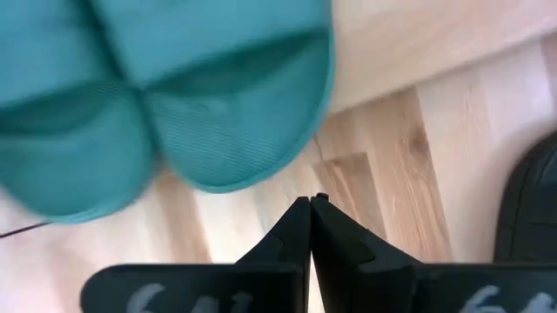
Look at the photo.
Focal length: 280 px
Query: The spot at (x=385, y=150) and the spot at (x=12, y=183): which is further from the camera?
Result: spot at (x=385, y=150)
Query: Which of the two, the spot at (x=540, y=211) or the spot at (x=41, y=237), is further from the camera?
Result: spot at (x=41, y=237)
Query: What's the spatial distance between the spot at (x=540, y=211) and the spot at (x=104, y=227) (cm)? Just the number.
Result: 30.1
